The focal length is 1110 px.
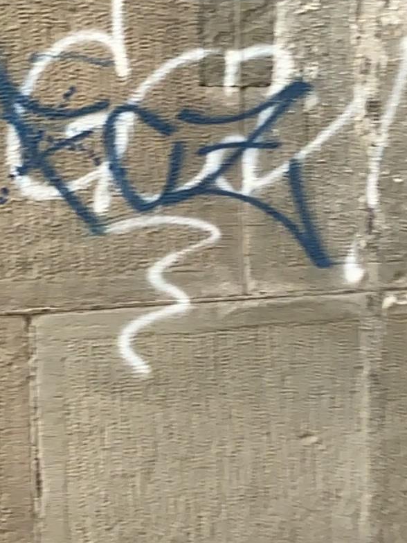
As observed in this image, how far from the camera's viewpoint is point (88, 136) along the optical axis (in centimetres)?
241

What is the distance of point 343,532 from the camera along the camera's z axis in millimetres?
2726

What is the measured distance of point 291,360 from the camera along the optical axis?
2.63m

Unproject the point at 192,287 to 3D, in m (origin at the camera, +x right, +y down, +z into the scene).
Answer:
(-0.02, 0.04, 2.53)

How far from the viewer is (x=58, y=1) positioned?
237 cm

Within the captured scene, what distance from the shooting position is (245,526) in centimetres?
263

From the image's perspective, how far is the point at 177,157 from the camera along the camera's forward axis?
2488 mm

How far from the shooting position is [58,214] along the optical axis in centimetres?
240

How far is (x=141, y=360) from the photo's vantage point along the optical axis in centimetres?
250

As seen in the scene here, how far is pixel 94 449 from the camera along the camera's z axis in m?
2.48
